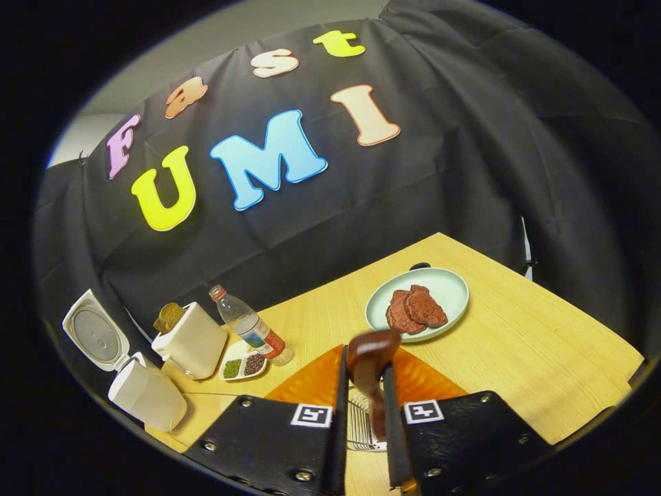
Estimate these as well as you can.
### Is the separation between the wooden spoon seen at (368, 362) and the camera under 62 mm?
No

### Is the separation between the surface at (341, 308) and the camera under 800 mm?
Yes

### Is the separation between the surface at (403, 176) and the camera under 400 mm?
No

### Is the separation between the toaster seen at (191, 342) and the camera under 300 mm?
No

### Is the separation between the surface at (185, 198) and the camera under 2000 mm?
Yes

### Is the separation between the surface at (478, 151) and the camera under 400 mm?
No

